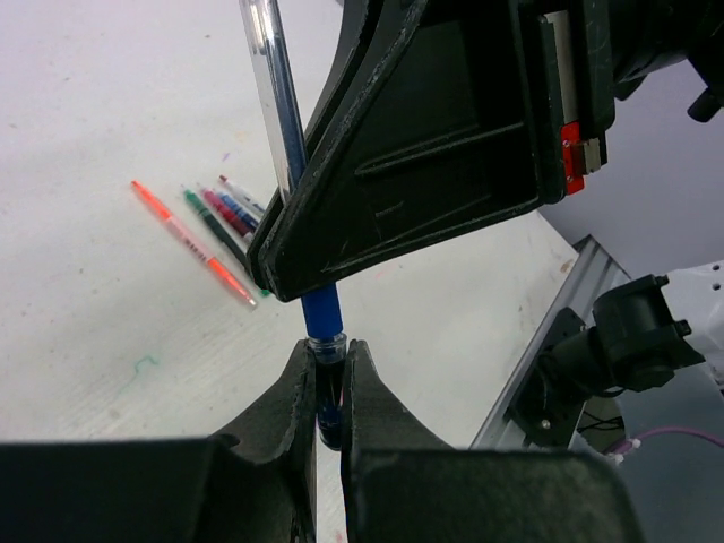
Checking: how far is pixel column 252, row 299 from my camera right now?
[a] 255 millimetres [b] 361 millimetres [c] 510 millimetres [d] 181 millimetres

[b]

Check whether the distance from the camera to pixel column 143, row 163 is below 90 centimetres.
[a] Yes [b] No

[a]

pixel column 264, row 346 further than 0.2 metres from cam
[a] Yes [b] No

[a]

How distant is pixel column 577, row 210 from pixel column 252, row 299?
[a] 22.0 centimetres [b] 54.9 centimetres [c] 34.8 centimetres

[b]

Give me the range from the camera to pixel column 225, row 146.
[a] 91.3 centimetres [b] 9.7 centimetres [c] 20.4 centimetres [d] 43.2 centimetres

[d]

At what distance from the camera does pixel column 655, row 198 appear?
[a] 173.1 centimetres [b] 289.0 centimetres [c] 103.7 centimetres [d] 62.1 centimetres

[d]

